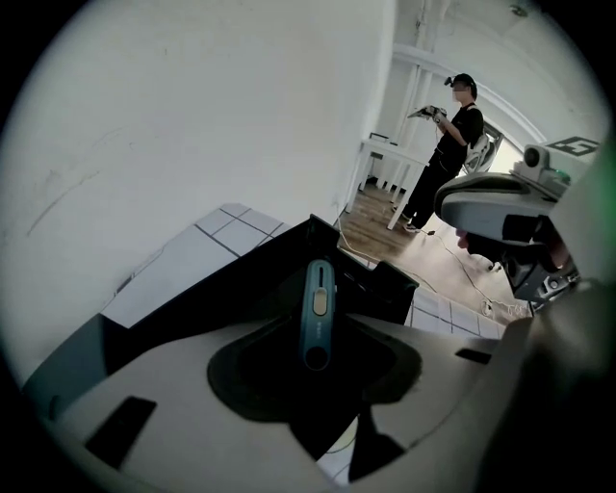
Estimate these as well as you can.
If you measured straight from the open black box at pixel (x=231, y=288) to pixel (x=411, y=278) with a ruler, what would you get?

0.155 m

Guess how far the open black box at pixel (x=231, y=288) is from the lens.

0.110 m

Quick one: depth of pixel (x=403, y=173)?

1.795 m

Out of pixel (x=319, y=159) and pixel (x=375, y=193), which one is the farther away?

pixel (x=375, y=193)

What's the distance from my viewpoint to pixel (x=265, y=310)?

0.130 m

